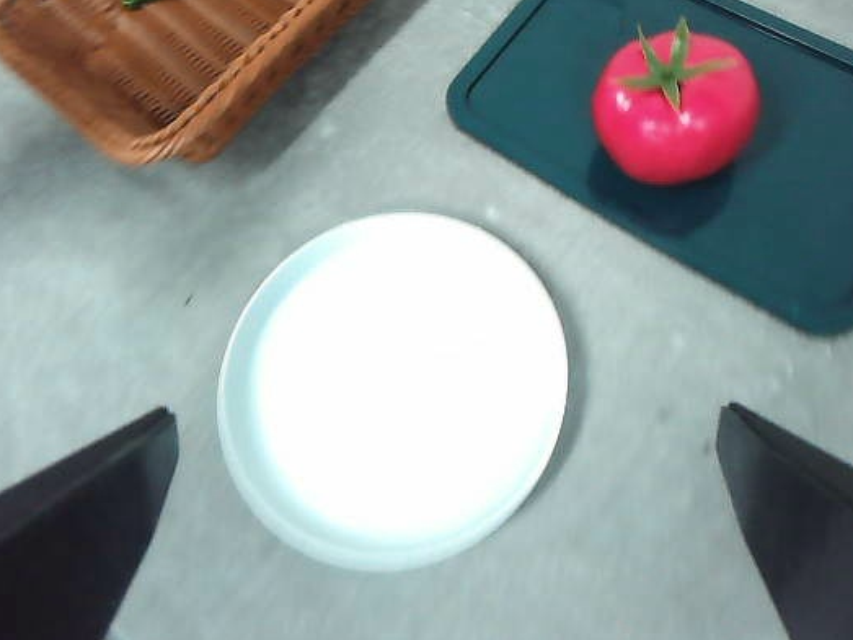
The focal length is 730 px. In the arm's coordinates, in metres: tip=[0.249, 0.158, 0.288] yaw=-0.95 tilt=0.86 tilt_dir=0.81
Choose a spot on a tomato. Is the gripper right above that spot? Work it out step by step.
Tomato: pixel (676, 105)
Spot straight below the gripper: (557, 562)
Offset right in the picture ≈ 0.075 m
Offset up in the picture ≈ 0.202 m
Picture right, in the arm's axes = (cos(yaw), sin(yaw)) = (cos(-0.95), sin(-0.95)) = (0.582, -0.813)
Picture up, in the arm's axes = (-sin(yaw), cos(yaw)) = (0.813, 0.582)
Move = offset right × picture right + offset up × picture up = 0.075 × (0.582, -0.813) + 0.202 × (0.813, 0.582) = (0.208, 0.057) m
Target = tip + move = (0.249, 0.158) + (0.208, 0.057) = (0.457, 0.215) m
Length of the move = √(0.208² + 0.057²) = 0.216 m
Lined up (within 0.02 m)? 0.216 ≥ 0.02, so no
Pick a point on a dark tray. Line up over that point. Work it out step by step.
Dark tray: pixel (826, 214)
Spot straight below the gripper: (557, 562)
Offset right in the picture ≈ 0.153 m
Offset up in the picture ≈ 0.171 m
Picture right, in the arm's axes = (cos(yaw), sin(yaw)) = (cos(-0.95), sin(-0.95)) = (0.582, -0.813)
Picture up, in the arm's axes = (-sin(yaw), cos(yaw)) = (0.813, 0.582)
Move = offset right × picture right + offset up × picture up = 0.153 × (0.582, -0.813) + 0.171 × (0.813, 0.582) = (0.228, -0.025) m
Target = tip + move = (0.249, 0.158) + (0.228, -0.025) = (0.477, 0.133) m
Length of the move = √(0.228² + (-0.025)²) = 0.229 m
Lined up to begin with (within 0.02 m)? 0.229 ≥ 0.02, so no
